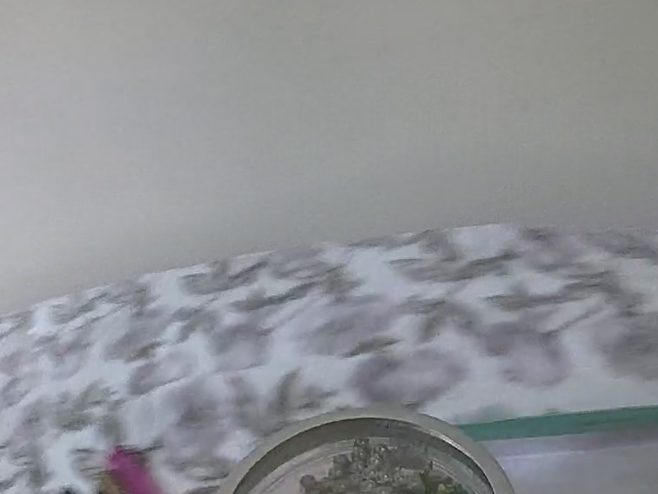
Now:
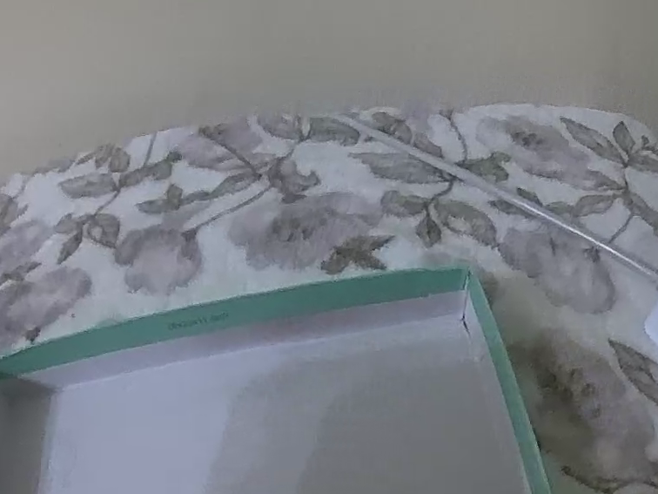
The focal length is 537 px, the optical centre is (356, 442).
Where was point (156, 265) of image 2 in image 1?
[527, 361]
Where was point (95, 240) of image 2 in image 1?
[458, 327]
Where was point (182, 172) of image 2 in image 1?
[521, 271]
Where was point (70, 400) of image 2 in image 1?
hidden
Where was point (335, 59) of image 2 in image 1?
[636, 179]
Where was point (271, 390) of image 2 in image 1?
[649, 483]
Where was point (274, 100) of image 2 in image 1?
[583, 210]
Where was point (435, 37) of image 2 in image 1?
out of view
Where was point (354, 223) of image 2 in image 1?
out of view
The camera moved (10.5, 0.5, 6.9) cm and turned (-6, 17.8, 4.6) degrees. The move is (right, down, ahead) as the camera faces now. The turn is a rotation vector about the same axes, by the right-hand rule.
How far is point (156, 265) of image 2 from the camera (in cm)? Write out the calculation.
Same point in image 1: (527, 361)
Lens distortion: too large to triangulate
Depth by eye ≈ 26.0 cm
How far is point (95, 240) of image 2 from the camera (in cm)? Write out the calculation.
Same point in image 1: (458, 327)
Lens distortion: too large to triangulate
Depth by eye ≈ 27.6 cm
